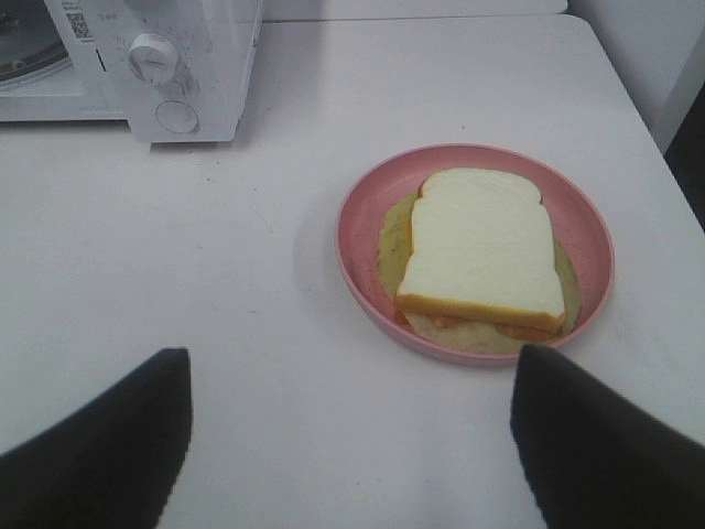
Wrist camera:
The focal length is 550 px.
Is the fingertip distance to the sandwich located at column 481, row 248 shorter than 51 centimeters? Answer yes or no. Yes
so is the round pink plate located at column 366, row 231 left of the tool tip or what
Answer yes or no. No
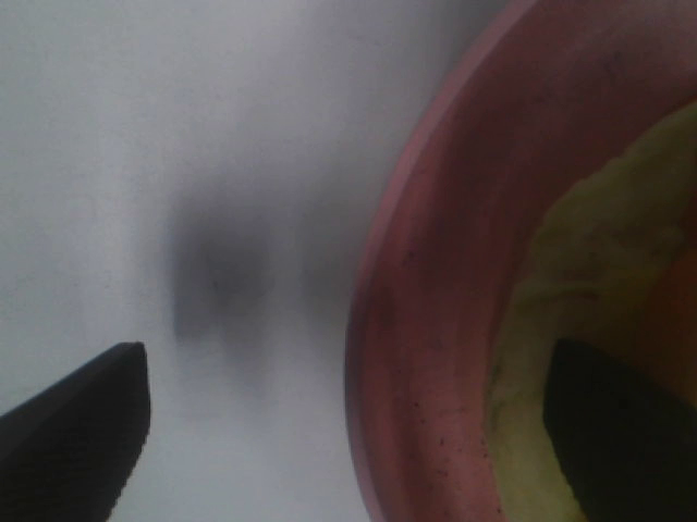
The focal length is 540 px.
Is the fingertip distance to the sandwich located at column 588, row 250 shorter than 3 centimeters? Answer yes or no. No
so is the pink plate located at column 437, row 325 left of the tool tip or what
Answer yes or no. No
